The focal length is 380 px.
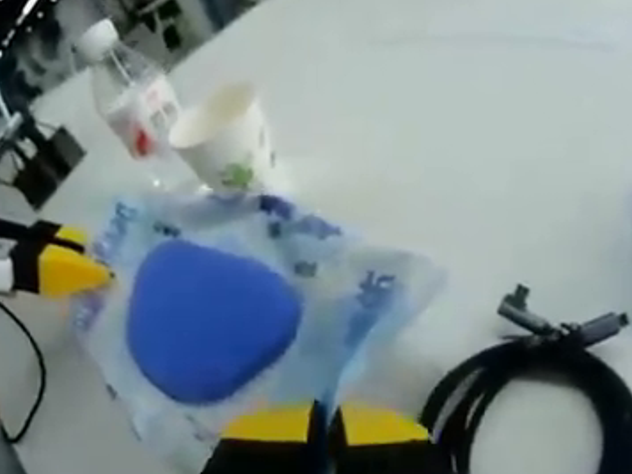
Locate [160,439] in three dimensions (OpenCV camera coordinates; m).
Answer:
(-0.071, 0.092, 0.143)

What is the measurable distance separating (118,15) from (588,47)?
5.566 metres

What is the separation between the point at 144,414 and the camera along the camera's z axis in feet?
0.502

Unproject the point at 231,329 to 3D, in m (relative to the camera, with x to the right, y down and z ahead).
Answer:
(-0.035, 0.038, 0.149)

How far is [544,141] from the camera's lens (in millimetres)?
227

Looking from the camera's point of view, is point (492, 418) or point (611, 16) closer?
point (492, 418)

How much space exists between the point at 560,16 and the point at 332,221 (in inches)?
15.76

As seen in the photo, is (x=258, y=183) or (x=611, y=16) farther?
(x=611, y=16)

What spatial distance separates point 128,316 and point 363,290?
5.33 inches

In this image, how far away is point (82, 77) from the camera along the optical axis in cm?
161.4

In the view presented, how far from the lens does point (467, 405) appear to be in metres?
0.139

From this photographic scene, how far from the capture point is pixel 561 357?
131mm

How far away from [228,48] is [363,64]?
1.219 feet

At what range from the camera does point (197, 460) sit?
0.430ft

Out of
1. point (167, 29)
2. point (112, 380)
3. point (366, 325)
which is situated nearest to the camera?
point (366, 325)

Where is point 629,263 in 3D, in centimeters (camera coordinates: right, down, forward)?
(16.9, 1.4, 15.1)

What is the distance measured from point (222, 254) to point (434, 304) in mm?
109

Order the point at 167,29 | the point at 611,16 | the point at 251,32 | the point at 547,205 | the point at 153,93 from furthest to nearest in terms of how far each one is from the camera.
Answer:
the point at 167,29 > the point at 251,32 > the point at 611,16 > the point at 153,93 > the point at 547,205

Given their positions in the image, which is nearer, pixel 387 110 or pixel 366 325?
pixel 366 325

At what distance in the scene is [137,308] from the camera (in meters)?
0.184

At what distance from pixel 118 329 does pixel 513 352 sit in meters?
0.205

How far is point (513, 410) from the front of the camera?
137mm

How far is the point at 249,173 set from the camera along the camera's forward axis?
0.809 ft
